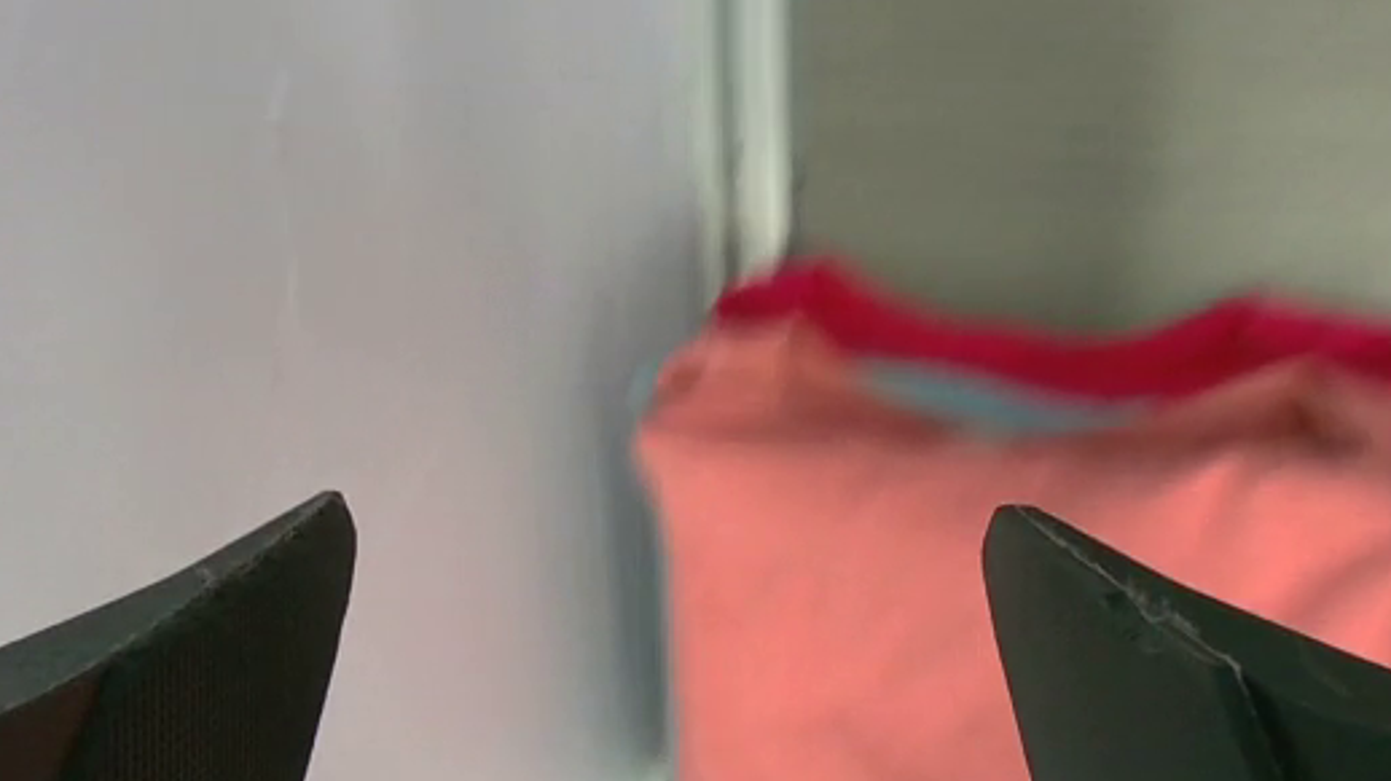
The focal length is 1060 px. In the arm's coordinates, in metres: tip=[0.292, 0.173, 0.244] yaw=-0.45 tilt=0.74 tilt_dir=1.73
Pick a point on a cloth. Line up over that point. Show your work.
Cloth: at (1252, 331)
Where the gripper would land: (1013, 266)
Error right in the image ≈ 0.073 m
Error up in the image ≈ -0.013 m
Image right, in the arm's axes = (cos(yaw), sin(yaw)) = (cos(-0.45), sin(-0.45)) = (0.900, -0.435)
Image up, in the arm's axes = (-sin(yaw), cos(yaw)) = (0.435, 0.900)
Move = error right · image right + error up · image up = 0.073 · (0.900, -0.435) + (-0.013) · (0.435, 0.900) = (0.060, -0.043) m
New position = tip + move = (0.292, 0.173) + (0.060, -0.043) = (0.352, 0.130) m
Length of the move = √(0.060² + (-0.043)²) = 0.074 m
Lined up to begin with (within 0.02 m)? 0.074 ≥ 0.02, so no
